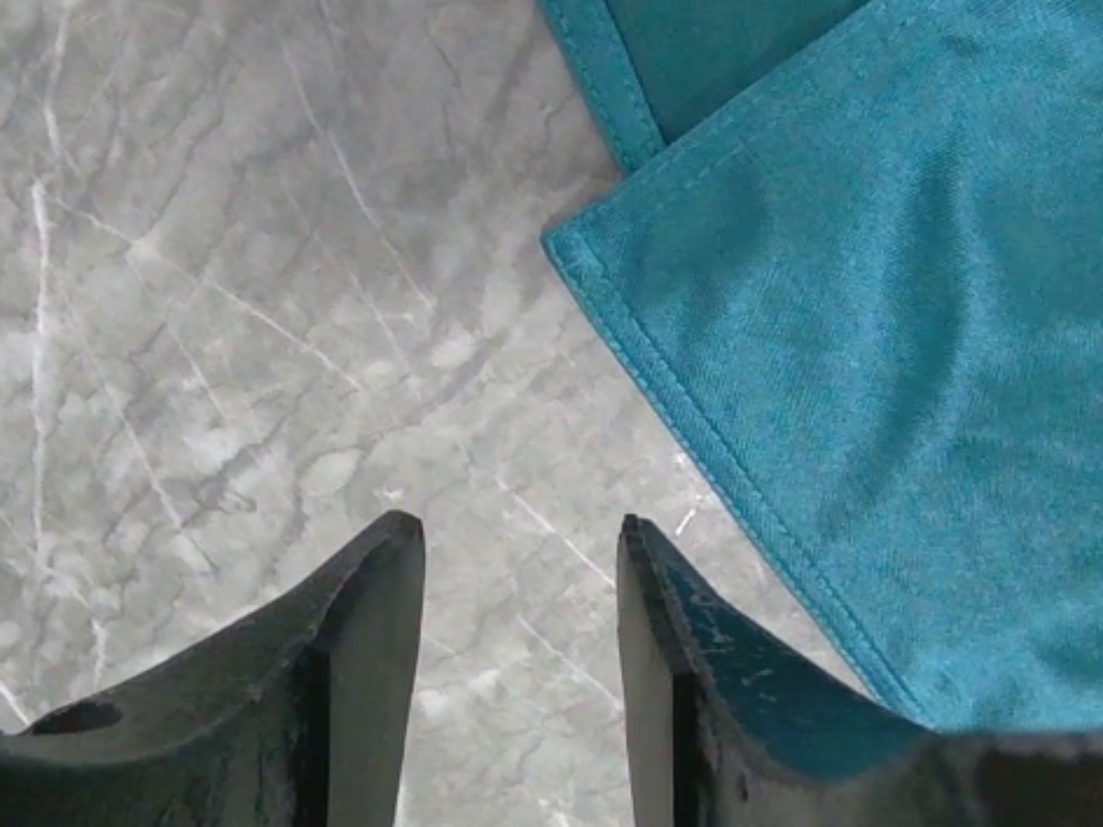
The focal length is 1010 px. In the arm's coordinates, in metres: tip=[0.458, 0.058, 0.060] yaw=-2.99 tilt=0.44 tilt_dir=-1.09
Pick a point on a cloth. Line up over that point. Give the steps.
Cloth: at (1066, 286)
Going straight down, the gripper lands at: (566, 396)
Error right in the image ≈ 0.084 m
Error up in the image ≈ 0.028 m
Image right, in the arm's axes = (cos(yaw), sin(yaw)) = (cos(-2.99), sin(-2.99)) = (-0.989, -0.151)
Image up, in the arm's axes = (-sin(yaw), cos(yaw)) = (0.151, -0.989)
Move = error right · image right + error up · image up = 0.084 · (-0.989, -0.151) + 0.028 · (0.151, -0.989) = (-0.079, -0.040) m
New position = tip + move = (0.458, 0.058) + (-0.079, -0.040) = (0.379, 0.018) m
Distance to move = √((-0.079)² + (-0.040)²) = 0.089 m
Lined up before the move (within 0.02 m)? 0.089 ≥ 0.02, so no
